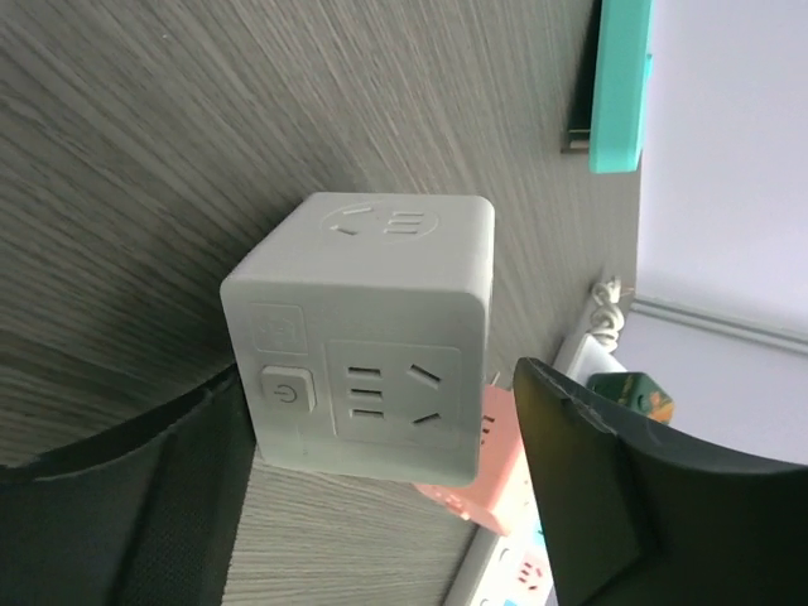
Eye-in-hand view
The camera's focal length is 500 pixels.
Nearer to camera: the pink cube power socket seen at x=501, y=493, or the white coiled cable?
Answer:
pink cube power socket
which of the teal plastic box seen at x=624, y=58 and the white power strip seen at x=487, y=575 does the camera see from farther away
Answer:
white power strip
